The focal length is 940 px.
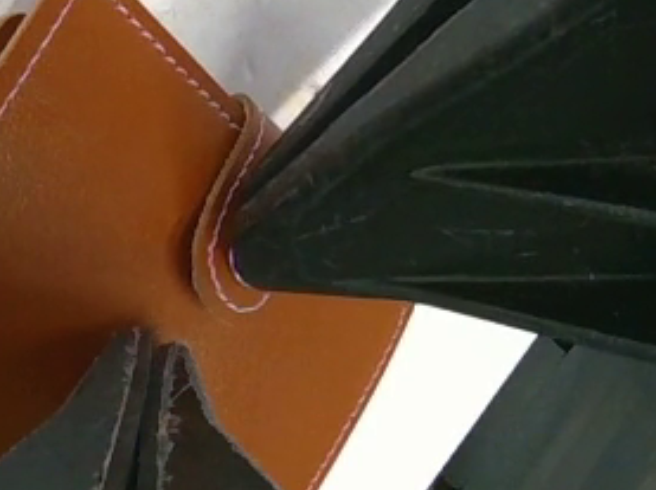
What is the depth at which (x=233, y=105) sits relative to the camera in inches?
6.07

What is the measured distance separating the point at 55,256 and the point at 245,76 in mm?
54

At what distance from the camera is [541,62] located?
10.6cm

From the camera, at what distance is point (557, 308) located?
0.442 ft

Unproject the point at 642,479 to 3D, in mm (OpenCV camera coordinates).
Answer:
(103, 78, 325)

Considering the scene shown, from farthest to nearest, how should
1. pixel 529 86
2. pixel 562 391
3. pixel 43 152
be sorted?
pixel 562 391
pixel 43 152
pixel 529 86

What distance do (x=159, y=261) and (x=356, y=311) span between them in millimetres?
47

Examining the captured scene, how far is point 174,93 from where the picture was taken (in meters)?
0.145

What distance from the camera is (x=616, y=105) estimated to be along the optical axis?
0.365ft

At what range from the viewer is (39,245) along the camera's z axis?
0.134 metres

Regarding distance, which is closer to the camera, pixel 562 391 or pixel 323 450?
pixel 323 450

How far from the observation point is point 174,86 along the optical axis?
0.145 meters

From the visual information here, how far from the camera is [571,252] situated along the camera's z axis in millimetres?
131

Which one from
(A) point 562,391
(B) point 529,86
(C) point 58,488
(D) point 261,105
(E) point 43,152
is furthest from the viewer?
(A) point 562,391

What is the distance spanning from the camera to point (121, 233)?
0.143 metres

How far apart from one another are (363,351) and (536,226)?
0.064m

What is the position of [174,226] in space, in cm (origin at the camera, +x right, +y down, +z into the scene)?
(-2.5, -0.3, 15.0)

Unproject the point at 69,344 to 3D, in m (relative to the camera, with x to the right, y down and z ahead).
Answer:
(-0.040, 0.015, 0.140)

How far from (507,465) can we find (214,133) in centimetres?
15.8

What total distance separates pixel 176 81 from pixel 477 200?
2.01 inches

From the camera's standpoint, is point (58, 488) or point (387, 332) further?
point (387, 332)

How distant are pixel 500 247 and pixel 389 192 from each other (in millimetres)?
18

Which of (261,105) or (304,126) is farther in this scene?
(261,105)
